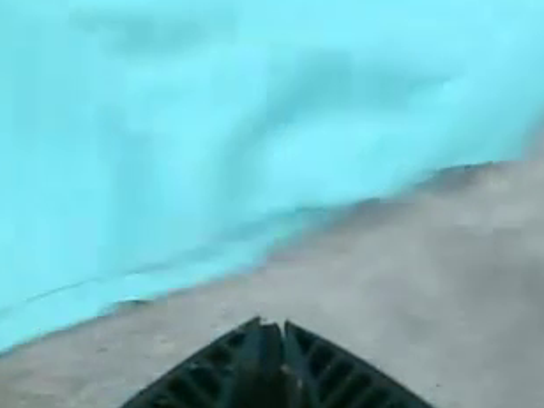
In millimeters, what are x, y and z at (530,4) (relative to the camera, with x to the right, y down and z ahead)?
(62, -48, 190)

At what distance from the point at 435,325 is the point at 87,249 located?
9.7cm

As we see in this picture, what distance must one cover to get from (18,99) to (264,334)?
0.327 ft

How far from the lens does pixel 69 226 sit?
0.692 ft

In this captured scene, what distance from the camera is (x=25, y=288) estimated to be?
21.8cm

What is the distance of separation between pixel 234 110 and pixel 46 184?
5.1 centimetres

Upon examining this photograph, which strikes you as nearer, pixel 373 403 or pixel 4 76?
pixel 373 403

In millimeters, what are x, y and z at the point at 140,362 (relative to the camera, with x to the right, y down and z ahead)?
(-37, 45, 227)

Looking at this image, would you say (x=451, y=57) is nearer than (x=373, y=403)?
No

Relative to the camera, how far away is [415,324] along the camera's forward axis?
0.22 m

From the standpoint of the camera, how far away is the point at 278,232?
8.34 inches

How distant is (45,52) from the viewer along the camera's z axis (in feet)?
0.63

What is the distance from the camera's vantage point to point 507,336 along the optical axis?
8.85 inches

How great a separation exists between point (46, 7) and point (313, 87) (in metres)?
0.06

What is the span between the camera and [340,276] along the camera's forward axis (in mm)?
217

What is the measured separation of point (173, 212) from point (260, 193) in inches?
0.90

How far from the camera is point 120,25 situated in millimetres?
191

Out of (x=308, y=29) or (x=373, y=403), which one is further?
(x=308, y=29)

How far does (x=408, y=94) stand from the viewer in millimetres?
198

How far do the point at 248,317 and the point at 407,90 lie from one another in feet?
0.25

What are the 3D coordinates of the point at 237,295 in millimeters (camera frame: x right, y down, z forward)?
(-9, 25, 219)
